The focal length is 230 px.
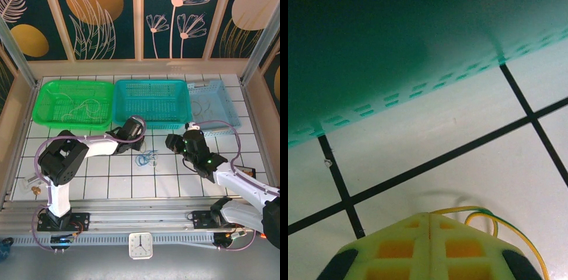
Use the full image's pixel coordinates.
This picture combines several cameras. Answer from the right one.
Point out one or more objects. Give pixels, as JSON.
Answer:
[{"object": "yellow-green cable", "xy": [463, 209]}]

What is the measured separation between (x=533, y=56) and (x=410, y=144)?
8.2cm

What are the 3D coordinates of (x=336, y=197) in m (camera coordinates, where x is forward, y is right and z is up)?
(0.104, -0.042, -0.026)

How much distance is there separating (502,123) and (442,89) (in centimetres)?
3.5

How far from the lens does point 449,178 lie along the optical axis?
0.109 metres

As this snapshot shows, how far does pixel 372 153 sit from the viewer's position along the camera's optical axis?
0.360ft

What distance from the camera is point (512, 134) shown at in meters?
0.116

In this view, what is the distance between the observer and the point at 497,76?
12.2 cm

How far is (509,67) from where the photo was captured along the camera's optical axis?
0.406 ft

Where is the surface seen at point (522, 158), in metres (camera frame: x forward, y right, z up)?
(0.114, 0.047, -0.009)

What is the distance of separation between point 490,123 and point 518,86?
2.6cm

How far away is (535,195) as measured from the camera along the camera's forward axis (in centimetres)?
11.0

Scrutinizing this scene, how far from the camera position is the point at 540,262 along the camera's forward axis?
102mm

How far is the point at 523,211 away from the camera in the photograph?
108 millimetres

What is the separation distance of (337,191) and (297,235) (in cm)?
2.5
